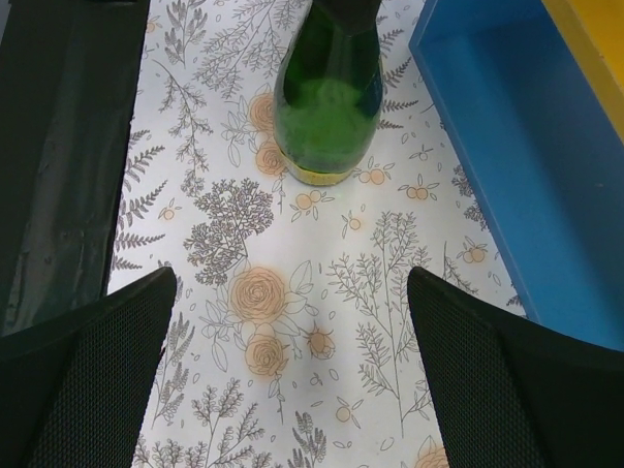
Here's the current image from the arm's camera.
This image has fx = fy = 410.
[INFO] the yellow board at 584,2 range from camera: 7 inches.
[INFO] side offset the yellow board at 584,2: Right by 5 inches.
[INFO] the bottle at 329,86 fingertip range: 4 inches.
